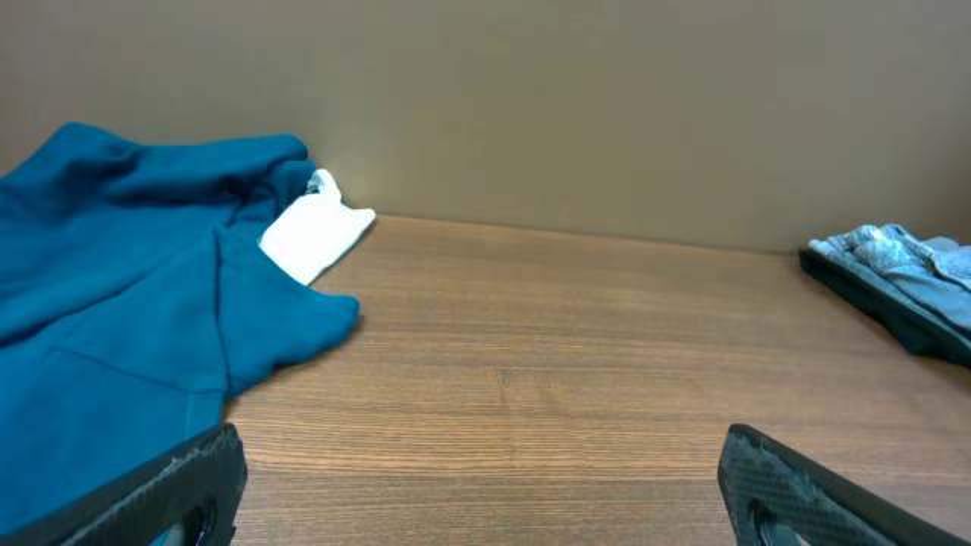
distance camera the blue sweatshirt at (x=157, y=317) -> 12.7 inches
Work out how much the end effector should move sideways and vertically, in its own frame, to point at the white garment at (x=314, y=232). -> 6.7 inches to the left, 4.2 inches down
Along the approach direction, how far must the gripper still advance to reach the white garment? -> 15.1 inches
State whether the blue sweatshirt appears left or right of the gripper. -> Left
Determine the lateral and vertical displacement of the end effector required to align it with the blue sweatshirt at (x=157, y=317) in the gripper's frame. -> 8.6 inches to the left, 3.8 inches down
